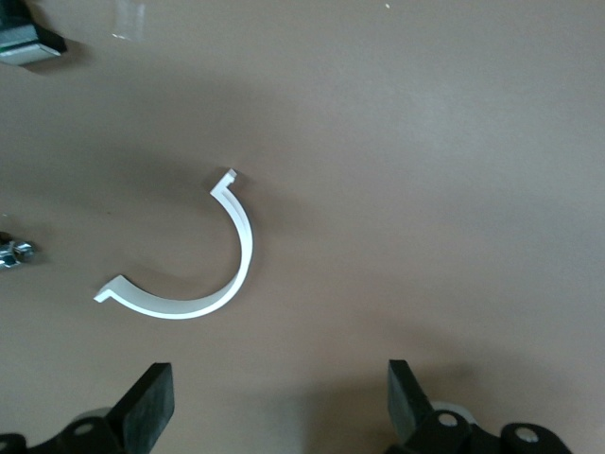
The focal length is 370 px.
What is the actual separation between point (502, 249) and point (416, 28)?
0.782ft

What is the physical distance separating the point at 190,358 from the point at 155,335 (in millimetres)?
49

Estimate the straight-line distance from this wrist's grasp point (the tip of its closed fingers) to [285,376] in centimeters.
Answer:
30.0

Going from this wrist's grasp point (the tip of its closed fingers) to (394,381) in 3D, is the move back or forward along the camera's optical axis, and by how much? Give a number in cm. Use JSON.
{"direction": "back", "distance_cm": 2.4}

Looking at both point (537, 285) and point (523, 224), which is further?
point (537, 285)

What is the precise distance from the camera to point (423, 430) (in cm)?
10.1

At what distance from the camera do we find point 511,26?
315 mm

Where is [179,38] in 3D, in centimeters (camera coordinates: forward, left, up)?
(31.1, 10.8, 16.5)

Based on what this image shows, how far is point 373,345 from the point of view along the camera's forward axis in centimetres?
42.9

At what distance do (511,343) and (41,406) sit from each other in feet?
1.894

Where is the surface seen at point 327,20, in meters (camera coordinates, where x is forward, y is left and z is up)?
(0.309, -0.019, 0.179)

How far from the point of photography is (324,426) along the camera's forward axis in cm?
47.2

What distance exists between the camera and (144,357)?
0.426 m

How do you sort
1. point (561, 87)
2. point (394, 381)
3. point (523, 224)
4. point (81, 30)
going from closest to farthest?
point (394, 381)
point (81, 30)
point (561, 87)
point (523, 224)

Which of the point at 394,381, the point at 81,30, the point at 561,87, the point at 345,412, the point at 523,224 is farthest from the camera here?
the point at 345,412

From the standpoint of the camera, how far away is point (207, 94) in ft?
1.072

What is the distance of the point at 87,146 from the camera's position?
0.339 metres

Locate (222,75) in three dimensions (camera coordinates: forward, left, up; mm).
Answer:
(322, 73, 138)

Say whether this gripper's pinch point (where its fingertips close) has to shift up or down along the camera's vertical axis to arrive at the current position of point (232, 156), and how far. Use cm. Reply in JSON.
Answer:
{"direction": "up", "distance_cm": 13.3}

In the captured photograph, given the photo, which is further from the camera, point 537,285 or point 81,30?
point 537,285

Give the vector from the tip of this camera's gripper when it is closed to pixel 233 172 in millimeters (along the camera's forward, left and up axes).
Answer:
(182, 57, 118)

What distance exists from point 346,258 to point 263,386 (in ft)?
0.639

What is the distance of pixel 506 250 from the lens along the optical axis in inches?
15.39

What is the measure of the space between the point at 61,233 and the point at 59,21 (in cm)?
19.3

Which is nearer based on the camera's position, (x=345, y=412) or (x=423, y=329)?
(x=423, y=329)

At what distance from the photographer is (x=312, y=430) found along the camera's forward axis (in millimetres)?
474
